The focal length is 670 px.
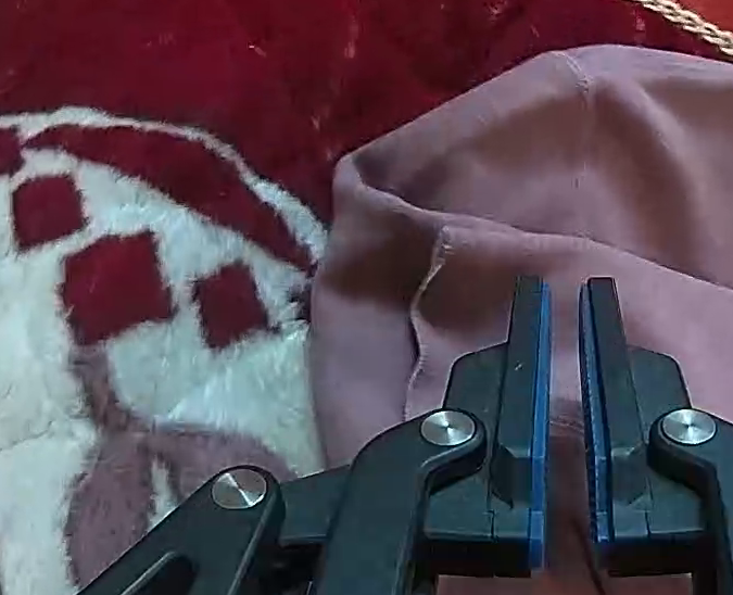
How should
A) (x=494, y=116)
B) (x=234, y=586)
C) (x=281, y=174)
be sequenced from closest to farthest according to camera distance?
1. (x=234, y=586)
2. (x=494, y=116)
3. (x=281, y=174)

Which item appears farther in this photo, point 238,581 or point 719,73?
point 719,73

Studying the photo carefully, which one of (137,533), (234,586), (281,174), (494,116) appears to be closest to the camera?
(234,586)

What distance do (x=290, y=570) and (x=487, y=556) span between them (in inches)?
0.91

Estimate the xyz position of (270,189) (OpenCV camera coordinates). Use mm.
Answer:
(-29, -31, 201)

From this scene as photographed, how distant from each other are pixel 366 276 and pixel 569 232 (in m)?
0.056

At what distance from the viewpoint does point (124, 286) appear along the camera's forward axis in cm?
17.1

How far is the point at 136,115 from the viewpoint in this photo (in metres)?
0.194

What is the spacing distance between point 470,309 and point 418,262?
0.057ft

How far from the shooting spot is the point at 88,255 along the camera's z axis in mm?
171

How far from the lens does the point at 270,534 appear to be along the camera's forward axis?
0.246 feet

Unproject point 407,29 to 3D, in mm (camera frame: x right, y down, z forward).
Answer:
(11, -86, 206)

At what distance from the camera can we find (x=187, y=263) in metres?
0.181

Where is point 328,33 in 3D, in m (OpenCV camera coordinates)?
(-0.015, -0.086, 0.212)

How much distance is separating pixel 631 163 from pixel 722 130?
1.46 inches

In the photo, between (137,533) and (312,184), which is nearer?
(137,533)

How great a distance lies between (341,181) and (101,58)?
9.5cm

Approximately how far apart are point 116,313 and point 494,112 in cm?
11.4

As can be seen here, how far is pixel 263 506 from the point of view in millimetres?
76

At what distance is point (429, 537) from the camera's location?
74 mm

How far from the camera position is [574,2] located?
0.192 meters

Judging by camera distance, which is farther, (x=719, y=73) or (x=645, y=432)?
(x=719, y=73)

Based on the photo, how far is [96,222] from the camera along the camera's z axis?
175mm
